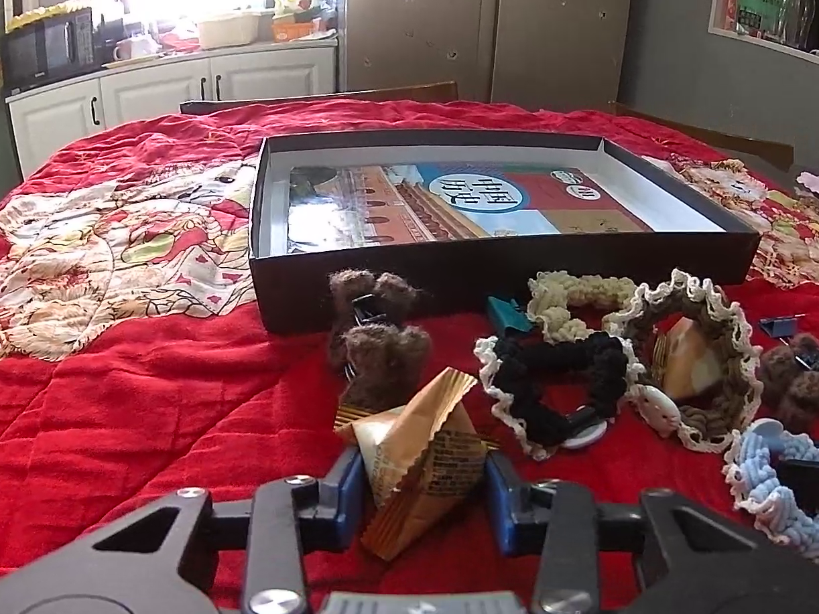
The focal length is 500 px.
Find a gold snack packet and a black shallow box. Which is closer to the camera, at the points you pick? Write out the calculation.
Gold snack packet: at (423, 450), depth ≈ 13.3 cm
Black shallow box: at (456, 274), depth ≈ 23.8 cm
Depths: 13.3 < 23.8
Answer: gold snack packet
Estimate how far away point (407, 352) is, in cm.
17.7
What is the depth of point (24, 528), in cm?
13.2
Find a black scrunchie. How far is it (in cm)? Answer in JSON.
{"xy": [598, 356], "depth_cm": 19.2}
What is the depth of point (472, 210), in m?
0.347
